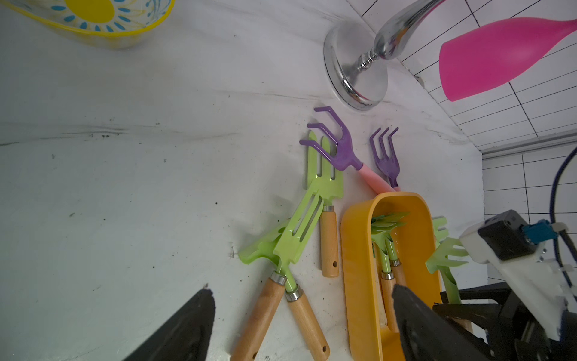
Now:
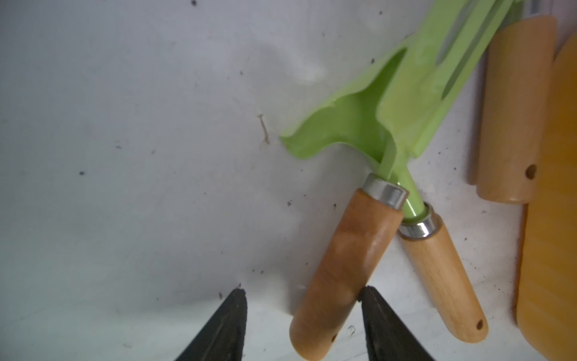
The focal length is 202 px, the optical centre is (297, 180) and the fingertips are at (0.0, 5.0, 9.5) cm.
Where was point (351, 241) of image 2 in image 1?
[264, 300]
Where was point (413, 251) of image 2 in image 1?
[292, 307]
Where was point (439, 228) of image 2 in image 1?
[301, 295]
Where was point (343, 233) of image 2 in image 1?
[261, 297]
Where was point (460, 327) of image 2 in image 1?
[316, 352]
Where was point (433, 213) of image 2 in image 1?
[299, 288]
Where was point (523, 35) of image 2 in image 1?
[326, 216]
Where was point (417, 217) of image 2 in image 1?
[293, 290]
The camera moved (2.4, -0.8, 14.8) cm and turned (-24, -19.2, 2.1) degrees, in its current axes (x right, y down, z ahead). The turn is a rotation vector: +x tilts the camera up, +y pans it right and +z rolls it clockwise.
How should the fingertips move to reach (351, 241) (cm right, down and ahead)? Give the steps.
In image 1: (264, 300)
Lens distortion: small, but non-square pixels can throw off triangulation
Depth by eye: about 8.5 cm
Right of the camera: about 2.3 cm
Down from the camera: about 2.4 cm
Offset = (right, down, depth) - fingertips = (2.3, 2.4, 8.5) - (0.0, 5.0, 9.5) = (2.3, -2.6, -1.0) cm
Between the fingers? no
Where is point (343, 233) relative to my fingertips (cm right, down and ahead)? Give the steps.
In image 1: (261, 297)
Lens distortion: small, but non-square pixels can throw off triangulation
Depth by eye: about 8.8 cm
Right of the camera: about 2.0 cm
Down from the camera: about 2.1 cm
Offset = (right, down, depth) - fingertips = (2.0, 2.1, 8.8) - (0.0, 5.0, 9.5) = (2.0, -2.9, -0.7) cm
Between the fingers? no
